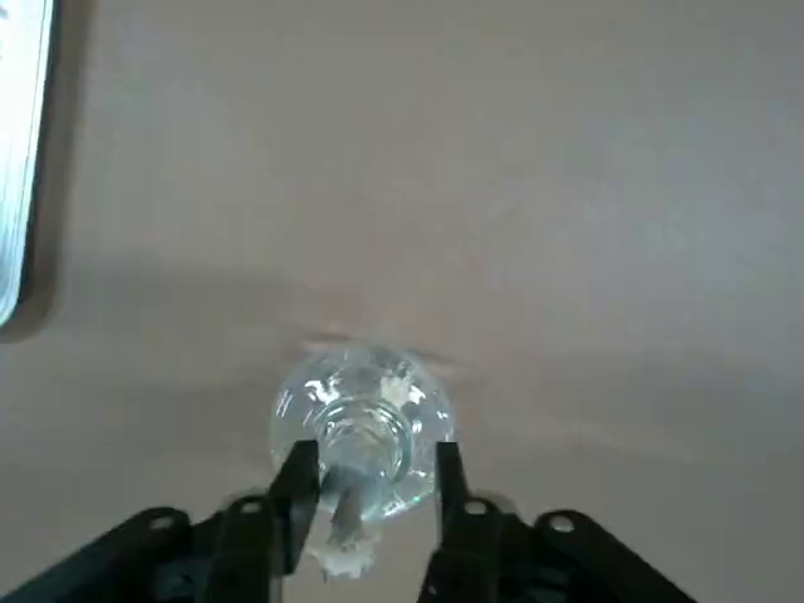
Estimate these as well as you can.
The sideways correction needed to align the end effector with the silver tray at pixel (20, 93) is 0.171 m to the left.
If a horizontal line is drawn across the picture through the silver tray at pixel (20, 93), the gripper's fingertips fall below it.
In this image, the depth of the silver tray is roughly 0.225 m.
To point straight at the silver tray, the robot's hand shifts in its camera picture up.
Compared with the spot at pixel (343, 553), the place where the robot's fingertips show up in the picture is higher.
